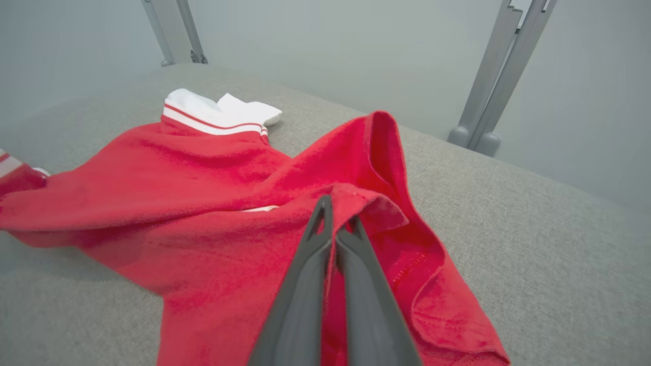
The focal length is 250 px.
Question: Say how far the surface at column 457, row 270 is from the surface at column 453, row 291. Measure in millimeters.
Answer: About 31 millimeters, straight-line.

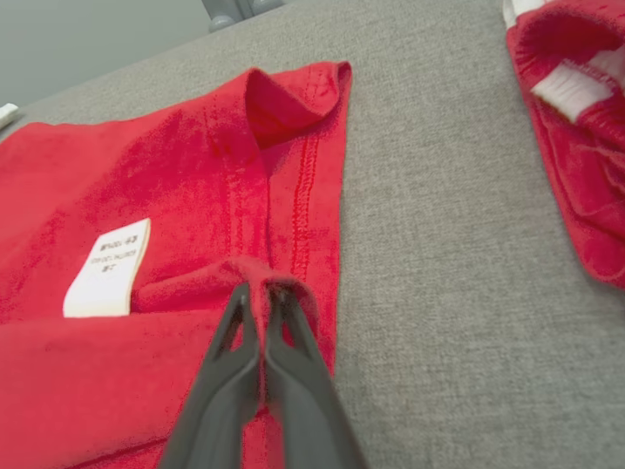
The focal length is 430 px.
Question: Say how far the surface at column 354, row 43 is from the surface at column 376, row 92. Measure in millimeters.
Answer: About 42 millimeters, straight-line.

